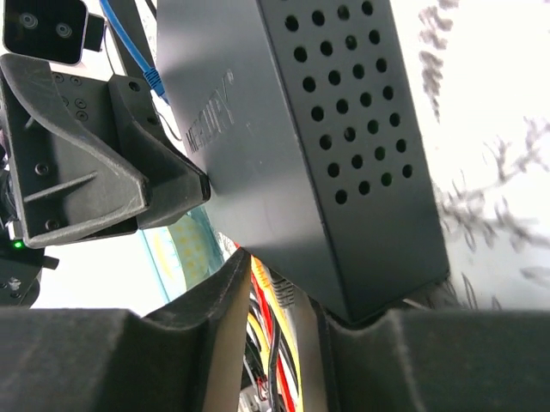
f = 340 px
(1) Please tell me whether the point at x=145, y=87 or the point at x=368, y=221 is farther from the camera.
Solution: The point at x=145, y=87.
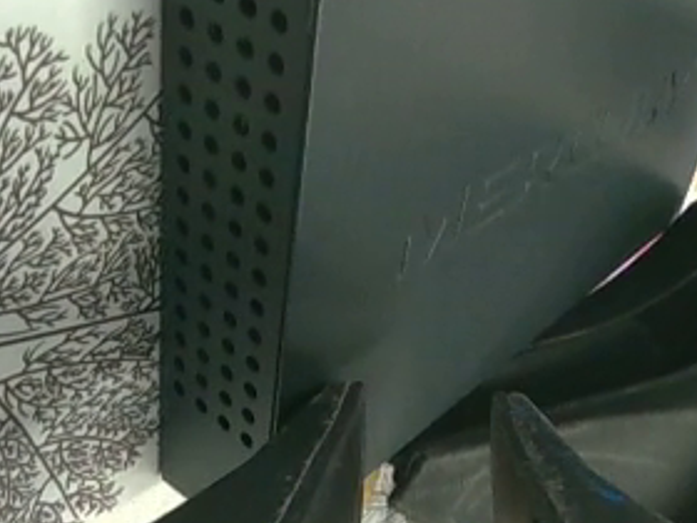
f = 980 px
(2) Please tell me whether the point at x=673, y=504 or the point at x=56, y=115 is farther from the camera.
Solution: The point at x=673, y=504.
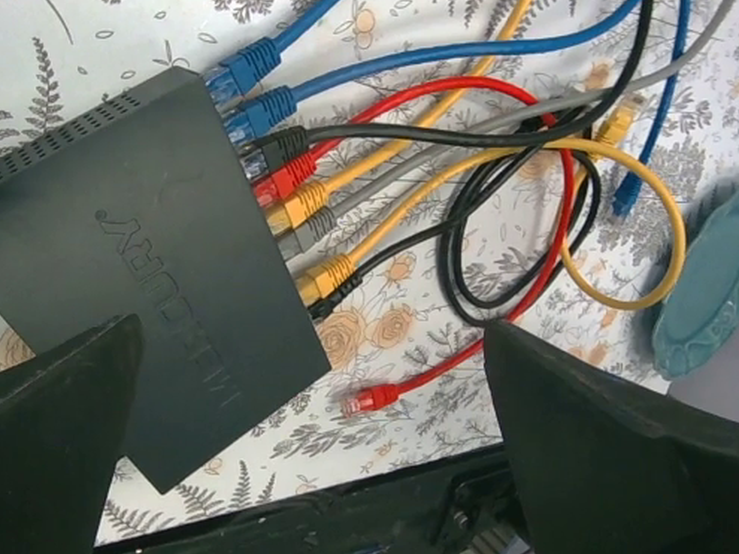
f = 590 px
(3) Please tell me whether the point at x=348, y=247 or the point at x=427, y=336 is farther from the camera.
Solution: The point at x=427, y=336.
